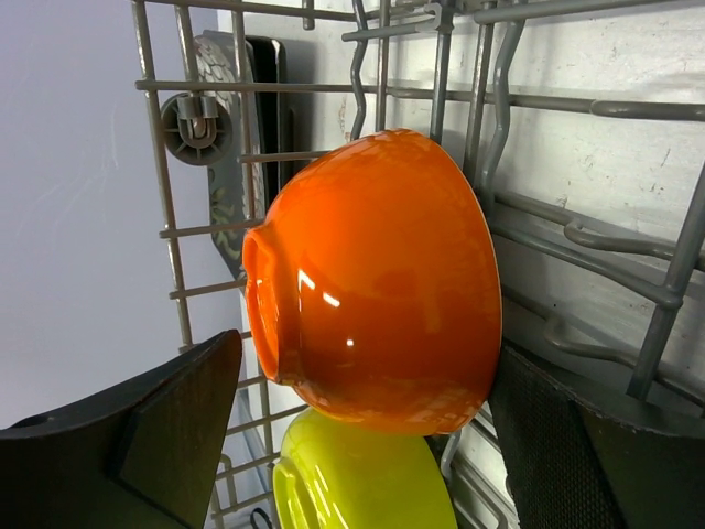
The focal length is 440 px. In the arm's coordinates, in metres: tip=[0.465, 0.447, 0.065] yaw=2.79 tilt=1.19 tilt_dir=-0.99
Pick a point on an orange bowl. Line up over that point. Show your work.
Orange bowl: at (372, 297)
Going straight down, the gripper lands at: (357, 323)
Offset right in the picture ≈ 0.034 m
Offset up in the picture ≈ 0.022 m
Picture right, in the arm's axes = (cos(yaw), sin(yaw)) = (cos(2.79), sin(2.79)) = (-0.939, 0.344)
Picture up, in the arm's axes = (-sin(yaw), cos(yaw)) = (-0.344, -0.939)
Move = offset right × picture right + offset up × picture up = 0.034 × (-0.939, 0.344) + 0.022 × (-0.344, -0.939) = (-0.039, -0.009) m
Target = tip + move = (0.465, 0.447) + (-0.039, -0.009) = (0.426, 0.438) m
Distance to move = √((-0.039)² + (-0.009)²) = 0.040 m
Lined up to begin with (within 0.02 m)? 0.040 ≥ 0.02, so no
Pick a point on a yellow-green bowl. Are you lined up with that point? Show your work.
Yellow-green bowl: at (346, 476)
Going straight down, the gripper lands at: (357, 323)
Offset right in the picture ≈ -0.008 m
Offset up in the picture ≈ -0.071 m
Picture right, in the arm's axes = (cos(yaw), sin(yaw)) = (cos(2.79), sin(2.79)) = (-0.939, 0.344)
Picture up, in the arm's axes = (-sin(yaw), cos(yaw)) = (-0.344, -0.939)
Move = offset right × picture right + offset up × picture up = -0.008 × (-0.939, 0.344) + (-0.071) × (-0.344, -0.939) = (0.032, 0.064) m
Target = tip + move = (0.465, 0.447) + (0.032, 0.064) = (0.497, 0.511) m
Distance to move = √(0.032² + 0.064²) = 0.072 m
Lined up (within 0.02 m)? 0.072 ≥ 0.02, so no
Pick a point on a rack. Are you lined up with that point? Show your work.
Rack: at (432, 17)
Going straight down, the gripper lands at: (357, 323)
Offset right in the picture ≈ -0.010 m, ignoring height (the point only appears right of the landing spot because of the viewpoint)
Offset up in the picture ≈ 0.100 m
Picture right, in the arm's axes = (cos(yaw), sin(yaw)) = (cos(2.79), sin(2.79)) = (-0.939, 0.344)
Picture up, in the arm's axes = (-sin(yaw), cos(yaw)) = (-0.344, -0.939)
Move = offset right × picture right + offset up × picture up = -0.010 × (-0.939, 0.344) + 0.100 × (-0.344, -0.939) = (-0.025, -0.097) m
Target = tip + move = (0.465, 0.447) + (-0.025, -0.097) = (0.440, 0.350) m
Distance to move = √((-0.025)² + (-0.097)²) = 0.100 m
Lined up (within 0.02 m)? 0.100 ≥ 0.02, so no
